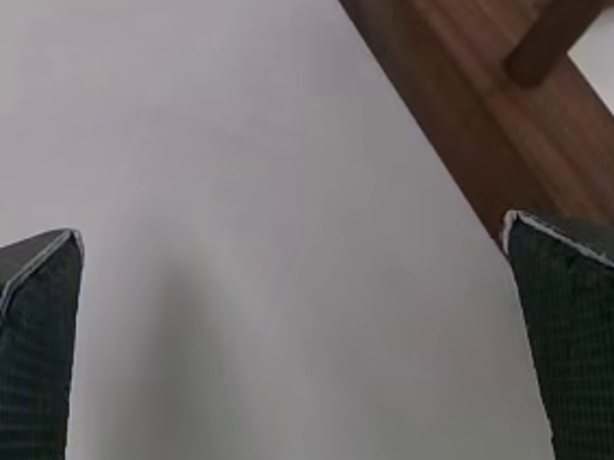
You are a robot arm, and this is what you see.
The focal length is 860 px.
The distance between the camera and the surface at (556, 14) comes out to 14.9 cm.
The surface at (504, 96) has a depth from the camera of 16.2 cm.
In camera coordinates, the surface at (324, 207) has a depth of 16.0 cm.
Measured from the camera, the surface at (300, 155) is 16.4 cm away.
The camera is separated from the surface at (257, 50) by 17.3 cm.
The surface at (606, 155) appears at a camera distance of 16.1 cm.
